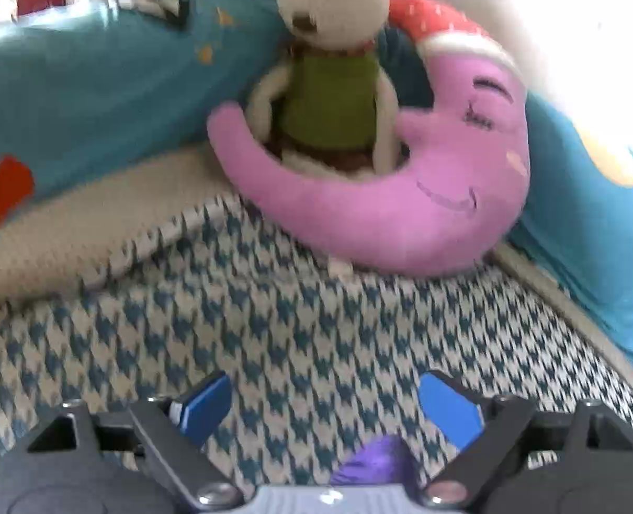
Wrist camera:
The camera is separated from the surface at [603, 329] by 371 millimetres.
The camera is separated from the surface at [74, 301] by 222 millimetres.
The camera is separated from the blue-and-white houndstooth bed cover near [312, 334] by 274 millimetres.
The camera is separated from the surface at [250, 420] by 222 millimetres.
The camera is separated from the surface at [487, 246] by 327 millimetres.
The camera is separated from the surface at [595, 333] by 369 millimetres.
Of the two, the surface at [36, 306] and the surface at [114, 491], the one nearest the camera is the surface at [114, 491].
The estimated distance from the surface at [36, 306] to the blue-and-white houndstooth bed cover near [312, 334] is 198 millimetres.
